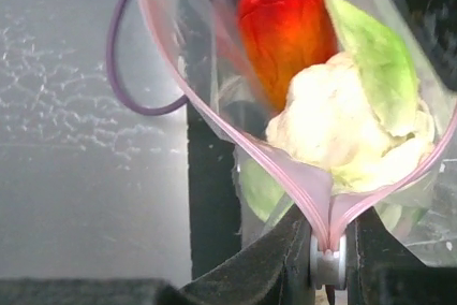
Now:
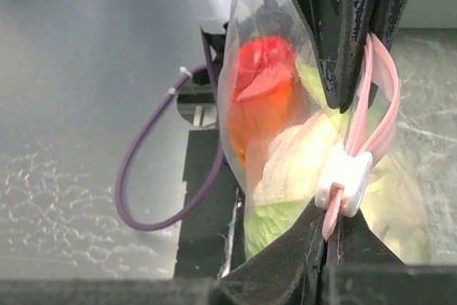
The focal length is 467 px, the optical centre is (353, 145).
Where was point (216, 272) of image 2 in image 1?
[231, 150]
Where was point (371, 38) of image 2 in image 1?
moved
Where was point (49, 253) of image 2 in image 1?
[54, 139]
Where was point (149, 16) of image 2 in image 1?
out of view
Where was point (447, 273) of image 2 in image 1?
on the gripper
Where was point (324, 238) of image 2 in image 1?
on the gripper
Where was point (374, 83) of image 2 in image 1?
moved
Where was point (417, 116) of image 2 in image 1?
out of view
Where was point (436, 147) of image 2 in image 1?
out of view
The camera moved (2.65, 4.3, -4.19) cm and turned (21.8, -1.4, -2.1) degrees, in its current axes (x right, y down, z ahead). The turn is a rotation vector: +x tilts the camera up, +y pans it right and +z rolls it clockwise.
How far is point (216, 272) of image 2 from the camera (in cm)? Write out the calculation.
In image 1: (231, 150)
Lens distortion: small
Corrected for the turn = (231, 150) rotated by (-21.8, 1.4, 2.1) degrees = (231, 332)
Disparity in y = 332 − 272 = 60 px
Pixels from centre = 332 − 145 = 187 px
Depth = (focal length × move down − pixels from centre × move ahead) / disparity = (467 × 4.3 − 187 × (-4.19)) / 60 = (2008.1 − (-783.53)) / 60 = 2791.63 / 60 = 46.5 cm
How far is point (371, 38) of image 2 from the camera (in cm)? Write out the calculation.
In image 1: it moved, so can't triangulate
Depth ≈ 15.3 cm
